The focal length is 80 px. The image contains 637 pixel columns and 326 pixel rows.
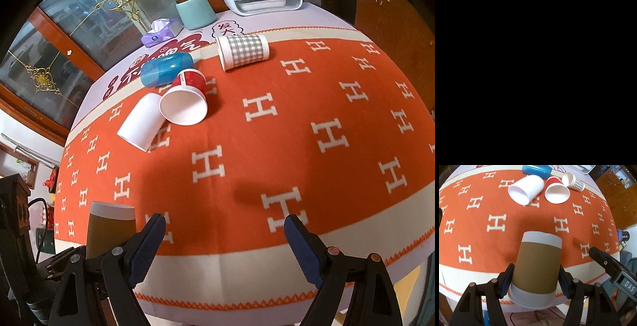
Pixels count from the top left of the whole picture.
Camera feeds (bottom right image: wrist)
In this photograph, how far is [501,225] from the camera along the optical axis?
7.10 inches

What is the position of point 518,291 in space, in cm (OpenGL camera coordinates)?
(-2.2, -5.2, -8.0)

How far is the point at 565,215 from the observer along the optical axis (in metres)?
0.24

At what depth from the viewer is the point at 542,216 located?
214 mm

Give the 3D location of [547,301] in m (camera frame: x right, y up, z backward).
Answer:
(0.013, -0.068, -0.080)

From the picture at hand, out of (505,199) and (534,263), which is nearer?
(534,263)

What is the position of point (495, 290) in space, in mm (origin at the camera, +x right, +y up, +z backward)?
(-41, -44, -62)

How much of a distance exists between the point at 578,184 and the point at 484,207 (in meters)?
0.35

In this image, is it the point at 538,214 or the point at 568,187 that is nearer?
the point at 538,214

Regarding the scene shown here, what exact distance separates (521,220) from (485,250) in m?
0.12

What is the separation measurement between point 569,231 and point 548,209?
0.295 ft

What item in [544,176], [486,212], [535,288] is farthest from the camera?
[544,176]

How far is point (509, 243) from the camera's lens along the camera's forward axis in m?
0.18

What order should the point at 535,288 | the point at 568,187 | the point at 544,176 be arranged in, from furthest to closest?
the point at 568,187 > the point at 544,176 > the point at 535,288

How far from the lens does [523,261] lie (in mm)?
88

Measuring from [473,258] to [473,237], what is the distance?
0.174 ft

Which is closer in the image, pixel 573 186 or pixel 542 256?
pixel 542 256

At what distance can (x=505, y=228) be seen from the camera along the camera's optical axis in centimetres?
18.2

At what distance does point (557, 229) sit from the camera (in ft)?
0.72

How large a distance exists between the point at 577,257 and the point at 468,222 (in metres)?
0.33

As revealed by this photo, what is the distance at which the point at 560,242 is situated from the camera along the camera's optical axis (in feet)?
0.33

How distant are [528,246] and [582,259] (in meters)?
0.21

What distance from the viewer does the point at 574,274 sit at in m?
0.21
